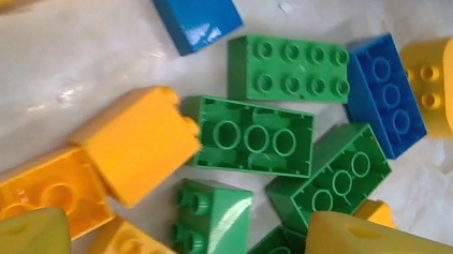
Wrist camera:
To list the yellow-orange lego @ (x=434, y=62) ahead of the blue lego @ (x=198, y=12) when naming things across the image from one edge to the other, which edge, right or left, do you begin at?
A) right
B) left
-> A) right
If the photo were rotated 90 degrees clockwise, which would be further right: the yellow-orange lego @ (x=434, y=62) or the yellow lego @ (x=141, y=138)?
A) the yellow-orange lego
B) the yellow lego
-> A) the yellow-orange lego
If both were identical tools, which would look larger to this wrist camera, the yellow lego @ (x=141, y=138) or the yellow-orange lego @ (x=434, y=62)?
A) the yellow-orange lego
B) the yellow lego
-> B) the yellow lego
If the gripper and the yellow-orange lego @ (x=434, y=62) were listed in the camera's left-to-right order, would the yellow-orange lego @ (x=434, y=62) come last?
A) no
B) yes
-> B) yes
